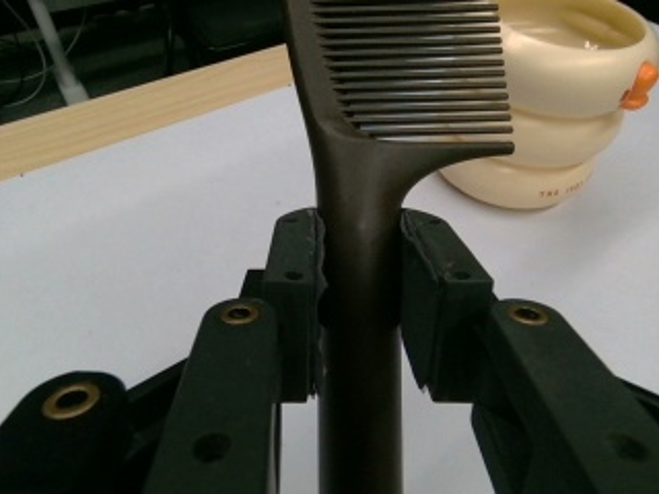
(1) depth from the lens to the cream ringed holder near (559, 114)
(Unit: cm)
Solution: Approximately 21.7 cm.
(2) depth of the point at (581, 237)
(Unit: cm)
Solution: Approximately 26.4 cm.
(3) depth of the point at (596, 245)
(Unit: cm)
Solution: Approximately 26.0 cm.
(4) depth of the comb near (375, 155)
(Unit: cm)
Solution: Approximately 10.3 cm.
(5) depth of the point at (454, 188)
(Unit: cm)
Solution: Approximately 28.5 cm.
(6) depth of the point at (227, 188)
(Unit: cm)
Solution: Approximately 27.3 cm.
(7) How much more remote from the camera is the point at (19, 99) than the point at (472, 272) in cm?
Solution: Approximately 133.9 cm.
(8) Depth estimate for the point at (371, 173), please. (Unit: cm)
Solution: Approximately 10.2 cm.
